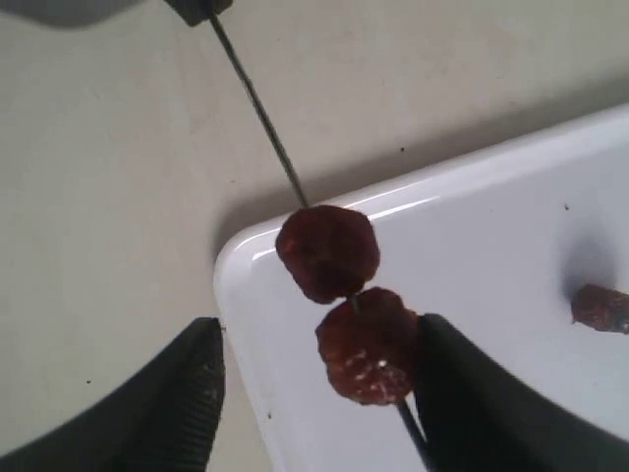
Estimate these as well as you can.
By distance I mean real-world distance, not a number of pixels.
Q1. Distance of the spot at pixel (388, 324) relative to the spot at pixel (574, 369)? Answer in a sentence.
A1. Between the spot at pixel (574, 369) and the spot at pixel (388, 324), the distance is 19cm.

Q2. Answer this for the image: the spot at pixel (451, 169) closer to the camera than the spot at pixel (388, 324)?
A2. no

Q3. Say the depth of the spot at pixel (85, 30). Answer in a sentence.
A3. The spot at pixel (85, 30) has a depth from the camera of 26cm.

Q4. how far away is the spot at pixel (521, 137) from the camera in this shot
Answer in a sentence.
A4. The camera's distance to the spot at pixel (521, 137) comes out to 24cm.

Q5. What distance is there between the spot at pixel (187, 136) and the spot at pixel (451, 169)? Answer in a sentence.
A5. The actual distance between the spot at pixel (187, 136) and the spot at pixel (451, 169) is close to 14cm.

